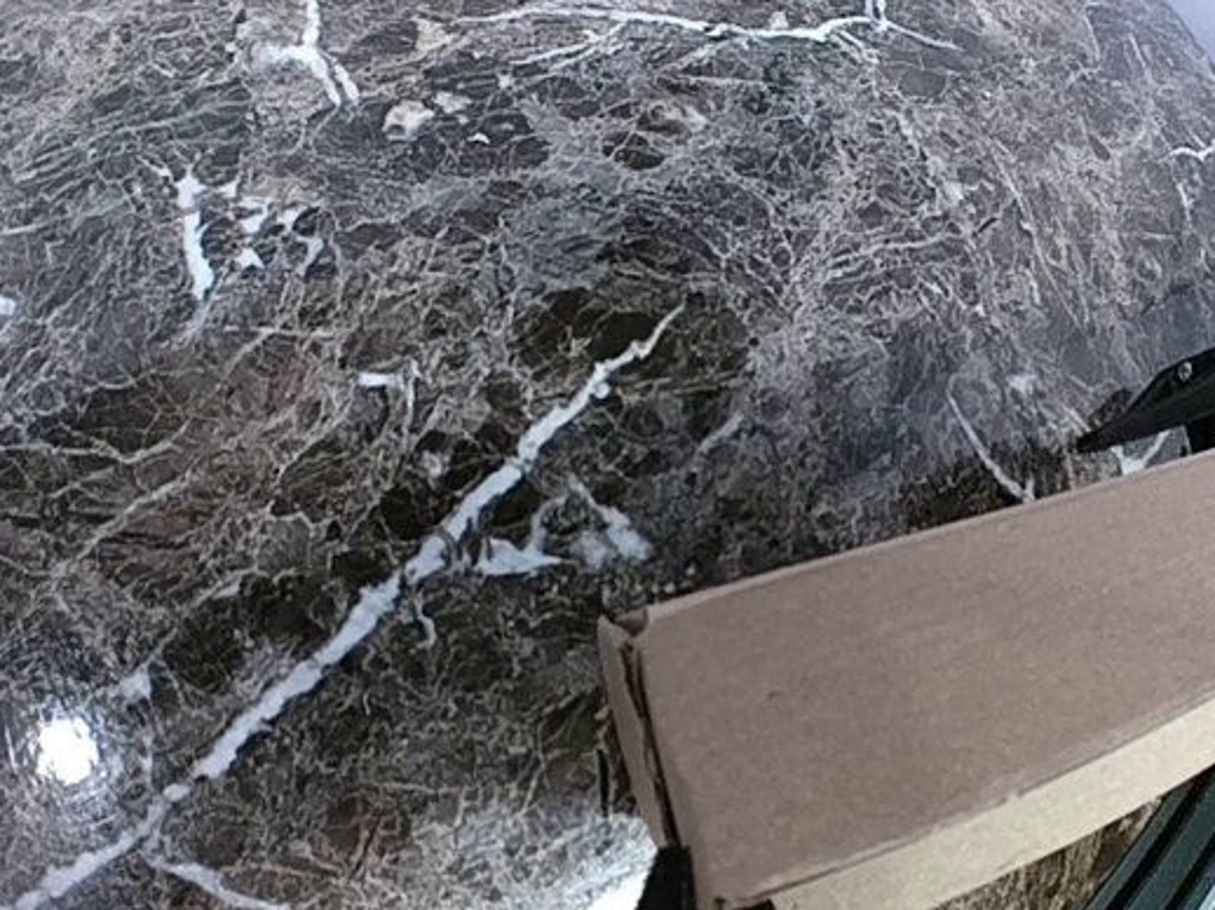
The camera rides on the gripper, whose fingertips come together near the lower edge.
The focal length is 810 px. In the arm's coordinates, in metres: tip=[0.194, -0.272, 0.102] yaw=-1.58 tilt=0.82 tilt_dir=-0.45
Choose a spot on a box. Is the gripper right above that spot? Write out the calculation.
Box: pixel (864, 730)
Going straight down, the gripper lands at: (536, 795)
Error right in the image ≈ 0.019 m
Error up in the image ≈ 0.018 m
Image right, in the arm's axes = (cos(yaw), sin(yaw)) = (cos(-1.58), sin(-1.58)) = (-0.009, -1.000)
Image up, in the arm's axes = (-sin(yaw), cos(yaw)) = (1.000, -0.009)
Move = error right × image right + error up × image up = 0.019 × (-0.009, -1.000) + 0.018 × (1.000, -0.009) = (0.018, -0.019) m
Target = tip + move = (0.194, -0.272) + (0.018, -0.019) = (0.212, -0.291) m
Distance to move = √(0.018² + (-0.019)²) = 0.026 m
Lined up (within 0.02 m)? 0.026 ≥ 0.02, so no
